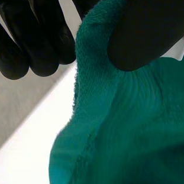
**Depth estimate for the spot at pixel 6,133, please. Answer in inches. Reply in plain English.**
From the lens, the spot at pixel 6,133 is about 27.4in away.

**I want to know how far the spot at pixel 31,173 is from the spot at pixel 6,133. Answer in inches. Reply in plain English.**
The spot at pixel 31,173 and the spot at pixel 6,133 are 9.7in apart.

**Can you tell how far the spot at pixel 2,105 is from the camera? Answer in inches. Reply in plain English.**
The spot at pixel 2,105 lies at roughly 26.6in from the camera.

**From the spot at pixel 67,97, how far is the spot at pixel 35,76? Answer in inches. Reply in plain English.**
In the real scene, the spot at pixel 67,97 and the spot at pixel 35,76 are separated by 5.8in, point to point.

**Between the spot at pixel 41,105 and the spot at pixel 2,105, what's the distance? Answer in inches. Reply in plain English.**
In the real scene, the spot at pixel 41,105 and the spot at pixel 2,105 are separated by 4.7in, point to point.

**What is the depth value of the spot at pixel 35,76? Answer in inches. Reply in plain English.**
Measured from the camera, the spot at pixel 35,76 is 28.3in away.

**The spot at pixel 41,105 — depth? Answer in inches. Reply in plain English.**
The scene depth at the spot at pixel 41,105 is 28.2in.

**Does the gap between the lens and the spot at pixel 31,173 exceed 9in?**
Yes.

